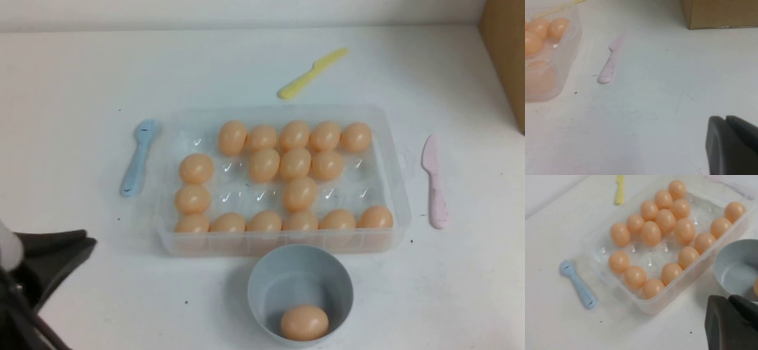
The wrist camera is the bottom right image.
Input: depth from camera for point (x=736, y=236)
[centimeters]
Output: About 43.7 centimeters.
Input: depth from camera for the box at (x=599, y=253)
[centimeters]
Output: About 52.6 centimeters.
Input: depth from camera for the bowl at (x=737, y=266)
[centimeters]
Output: About 41.7 centimeters.
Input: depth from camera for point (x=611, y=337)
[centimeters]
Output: About 40.5 centimeters.
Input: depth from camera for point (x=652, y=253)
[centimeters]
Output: About 47.7 centimeters.
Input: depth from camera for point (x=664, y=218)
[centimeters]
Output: About 47.5 centimeters.
